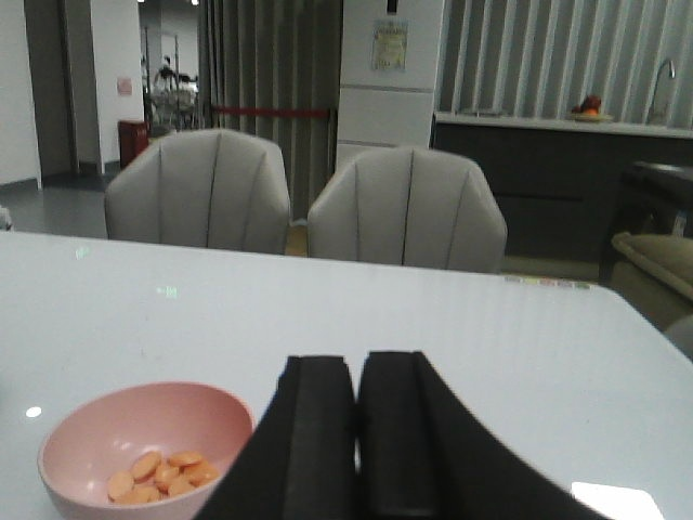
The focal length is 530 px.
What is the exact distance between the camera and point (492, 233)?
1.248 metres

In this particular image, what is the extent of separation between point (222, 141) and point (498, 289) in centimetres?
92.9

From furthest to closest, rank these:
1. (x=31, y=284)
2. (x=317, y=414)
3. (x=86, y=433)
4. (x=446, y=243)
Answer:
1. (x=446, y=243)
2. (x=31, y=284)
3. (x=86, y=433)
4. (x=317, y=414)

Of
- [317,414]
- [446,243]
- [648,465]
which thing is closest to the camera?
[317,414]

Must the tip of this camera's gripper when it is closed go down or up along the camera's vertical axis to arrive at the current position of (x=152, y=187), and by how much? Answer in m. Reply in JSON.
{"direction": "up", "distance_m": 0.191}

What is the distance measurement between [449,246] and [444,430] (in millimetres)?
1277

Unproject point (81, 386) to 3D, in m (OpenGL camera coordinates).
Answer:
(-0.250, -0.133, -0.515)

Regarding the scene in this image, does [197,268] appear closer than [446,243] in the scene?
Yes

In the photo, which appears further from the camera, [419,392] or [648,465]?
[648,465]

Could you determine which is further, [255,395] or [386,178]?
[386,178]

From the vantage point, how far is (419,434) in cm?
8.6

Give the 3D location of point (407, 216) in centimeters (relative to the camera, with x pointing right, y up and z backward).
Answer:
(16.9, 8.2, -138.5)

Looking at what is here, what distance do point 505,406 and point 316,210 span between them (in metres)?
0.836

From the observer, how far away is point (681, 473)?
0.454 metres

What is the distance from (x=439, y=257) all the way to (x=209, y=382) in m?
0.899

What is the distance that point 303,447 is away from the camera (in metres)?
0.081

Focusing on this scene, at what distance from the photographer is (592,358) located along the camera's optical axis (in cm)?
65.7

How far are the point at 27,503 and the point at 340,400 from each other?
0.383 metres

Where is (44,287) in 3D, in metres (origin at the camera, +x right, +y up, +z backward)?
(-0.415, -0.056, -0.751)

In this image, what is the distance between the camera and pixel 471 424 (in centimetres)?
8.6

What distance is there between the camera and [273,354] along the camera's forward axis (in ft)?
1.980

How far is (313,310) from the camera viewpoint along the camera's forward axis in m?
0.738

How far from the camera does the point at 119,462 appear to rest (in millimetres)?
397

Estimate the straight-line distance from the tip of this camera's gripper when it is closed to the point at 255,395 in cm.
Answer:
42.8

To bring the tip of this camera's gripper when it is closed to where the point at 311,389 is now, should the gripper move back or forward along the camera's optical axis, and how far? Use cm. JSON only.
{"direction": "back", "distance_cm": 2.0}

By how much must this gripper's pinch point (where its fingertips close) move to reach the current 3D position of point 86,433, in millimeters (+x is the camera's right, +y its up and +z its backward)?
(-186, -101, -267)

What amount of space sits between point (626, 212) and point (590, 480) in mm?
1894
